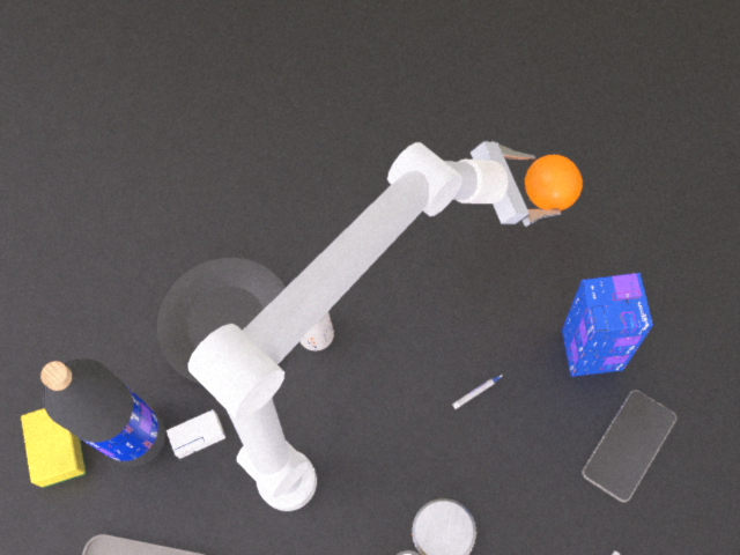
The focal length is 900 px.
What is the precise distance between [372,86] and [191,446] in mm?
669

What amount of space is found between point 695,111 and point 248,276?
30.35 inches

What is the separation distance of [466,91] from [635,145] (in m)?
0.289

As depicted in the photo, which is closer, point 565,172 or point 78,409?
point 78,409

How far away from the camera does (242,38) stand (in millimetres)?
1581

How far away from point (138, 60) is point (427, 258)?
2.073 ft

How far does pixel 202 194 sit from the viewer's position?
1.464 meters

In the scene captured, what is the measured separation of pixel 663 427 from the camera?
126.3 centimetres

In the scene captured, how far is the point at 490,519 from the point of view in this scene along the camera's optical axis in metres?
1.237

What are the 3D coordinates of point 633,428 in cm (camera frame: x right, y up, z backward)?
(36.9, -21.2, -126.5)

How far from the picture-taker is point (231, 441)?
4.271 ft

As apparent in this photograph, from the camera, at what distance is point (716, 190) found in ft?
4.628

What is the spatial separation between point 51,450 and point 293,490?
0.351 meters

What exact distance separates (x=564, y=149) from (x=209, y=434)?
2.339 feet

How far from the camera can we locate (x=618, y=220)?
1.401 m

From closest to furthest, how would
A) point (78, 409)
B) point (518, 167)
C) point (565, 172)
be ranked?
point (78, 409) → point (565, 172) → point (518, 167)

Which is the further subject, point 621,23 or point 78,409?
point 621,23

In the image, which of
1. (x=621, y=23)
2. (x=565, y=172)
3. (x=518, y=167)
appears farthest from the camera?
(x=621, y=23)

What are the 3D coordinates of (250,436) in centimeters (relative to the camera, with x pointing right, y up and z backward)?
(-12.7, -16.9, -96.0)

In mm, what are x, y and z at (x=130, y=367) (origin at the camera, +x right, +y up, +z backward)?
(-361, -135, -1356)

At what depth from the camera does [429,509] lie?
3.979 feet

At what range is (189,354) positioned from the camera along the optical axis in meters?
1.348
